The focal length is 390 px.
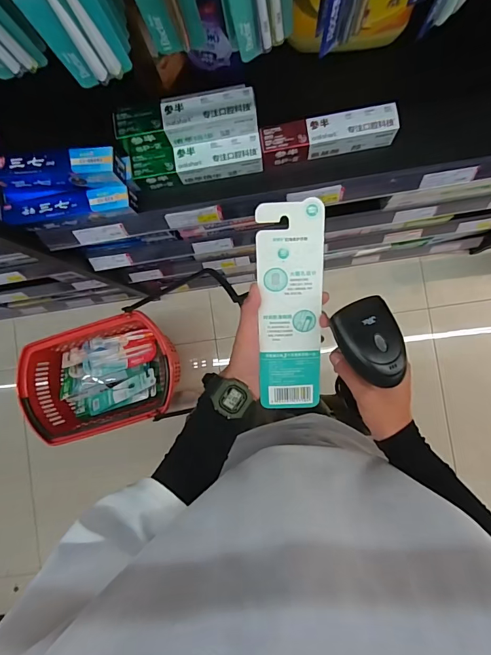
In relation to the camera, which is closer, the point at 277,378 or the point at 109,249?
the point at 277,378

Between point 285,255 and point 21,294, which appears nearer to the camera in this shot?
point 285,255

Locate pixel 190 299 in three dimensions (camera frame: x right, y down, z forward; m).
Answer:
(-0.210, -0.106, 1.470)

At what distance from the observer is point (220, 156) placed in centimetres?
65.2

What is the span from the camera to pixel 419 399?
146.1 cm

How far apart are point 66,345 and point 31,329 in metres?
0.427

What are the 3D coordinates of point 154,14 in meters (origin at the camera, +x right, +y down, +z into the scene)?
(-0.100, -0.345, 0.428)

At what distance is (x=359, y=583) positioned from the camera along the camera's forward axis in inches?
9.90

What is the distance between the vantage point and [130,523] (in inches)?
15.71

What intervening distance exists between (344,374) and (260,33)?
15.43 inches

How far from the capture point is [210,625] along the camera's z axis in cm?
22.4

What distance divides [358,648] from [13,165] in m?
0.737

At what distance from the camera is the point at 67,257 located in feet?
2.866

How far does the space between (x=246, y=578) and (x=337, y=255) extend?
105.2 centimetres

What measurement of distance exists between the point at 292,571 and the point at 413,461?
0.223 m

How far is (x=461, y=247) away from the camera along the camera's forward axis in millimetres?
1339

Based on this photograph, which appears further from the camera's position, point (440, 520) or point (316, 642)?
point (440, 520)

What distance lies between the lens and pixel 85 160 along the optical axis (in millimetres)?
614

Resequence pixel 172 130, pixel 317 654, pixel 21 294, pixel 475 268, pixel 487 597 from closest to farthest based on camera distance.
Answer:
1. pixel 317 654
2. pixel 487 597
3. pixel 172 130
4. pixel 21 294
5. pixel 475 268

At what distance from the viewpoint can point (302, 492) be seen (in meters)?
0.363

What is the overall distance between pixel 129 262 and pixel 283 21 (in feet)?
2.095

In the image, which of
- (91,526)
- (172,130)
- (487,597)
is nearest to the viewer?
(487,597)

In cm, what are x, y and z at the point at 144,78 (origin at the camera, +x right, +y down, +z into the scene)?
(-17.5, -43.0, 66.8)
